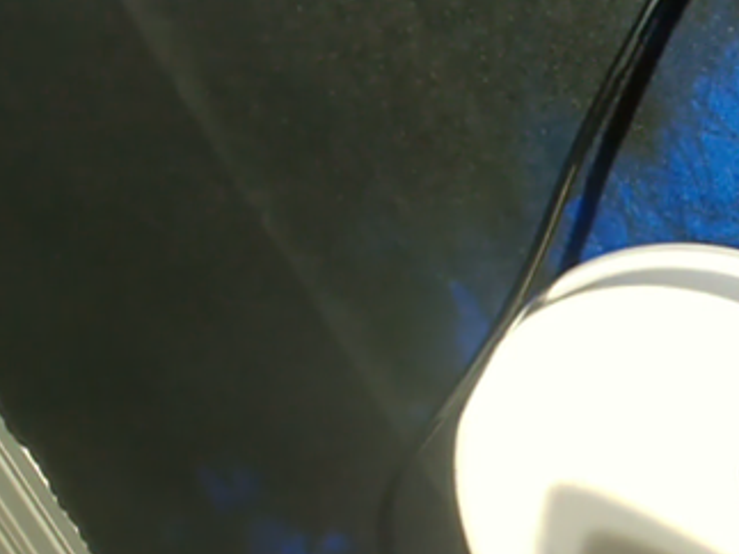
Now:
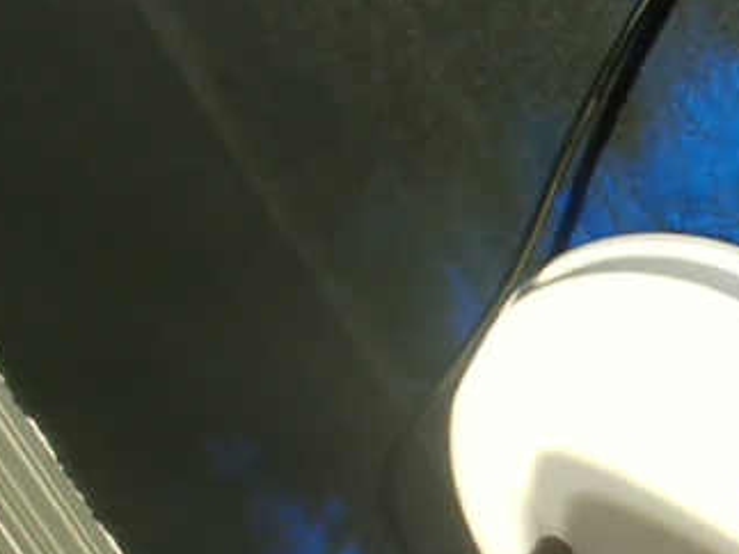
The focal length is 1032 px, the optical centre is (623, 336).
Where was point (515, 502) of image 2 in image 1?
[527, 540]
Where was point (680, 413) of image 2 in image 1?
[705, 441]
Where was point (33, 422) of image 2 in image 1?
[26, 450]
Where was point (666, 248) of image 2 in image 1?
[688, 259]
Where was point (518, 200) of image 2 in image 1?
[526, 210]
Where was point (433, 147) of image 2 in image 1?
[435, 154]
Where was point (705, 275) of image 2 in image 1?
[731, 289]
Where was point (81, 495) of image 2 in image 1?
[76, 527]
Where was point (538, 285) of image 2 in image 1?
[548, 301]
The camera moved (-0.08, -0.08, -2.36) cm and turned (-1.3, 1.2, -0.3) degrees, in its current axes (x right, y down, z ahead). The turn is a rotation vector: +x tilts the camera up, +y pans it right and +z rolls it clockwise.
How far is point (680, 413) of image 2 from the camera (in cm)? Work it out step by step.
Match in image 1: (705, 441)
Lens distortion: small
Without the rotation = (705, 441) rotated by (1.3, -1.2, 0.3) degrees = (683, 418)
Parallax in y = 418 - 413 = 5 px, too small to triangulate
Estimated depth ~ 24.9 cm
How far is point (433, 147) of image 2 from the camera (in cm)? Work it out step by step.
Match in image 1: (435, 154)
Lens distortion: small
Without the rotation = (435, 154) rotated by (1.3, -1.2, 0.3) degrees = (413, 128)
Parallax in x = 413 - 433 = -20 px
Pixels from centre = 413 - 623 = -210 px
Depth = (focal length * move right - pixels from centre * move ahead) / parallax = (1032 * (-0.08) - (-210) * (-2.36)) / (-20) = (-82.56 - 495.6) / (-20) = -578.16 / (-20) = 28.9 cm
